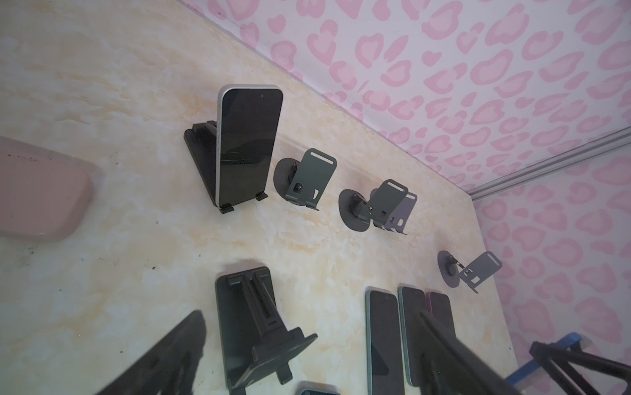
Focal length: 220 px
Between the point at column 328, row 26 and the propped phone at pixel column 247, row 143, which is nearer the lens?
The propped phone at pixel column 247, row 143
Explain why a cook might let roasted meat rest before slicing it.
Resting helps the meat keep more of its juices when it is cut.
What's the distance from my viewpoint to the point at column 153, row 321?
Approx. 9.0 in
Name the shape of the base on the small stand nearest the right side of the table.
Round, like a disc
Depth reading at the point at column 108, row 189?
Approx. 9.8 in
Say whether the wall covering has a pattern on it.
Yes, the wall covering is patterned with pink hearts.
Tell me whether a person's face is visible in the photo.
No, no face is visible.
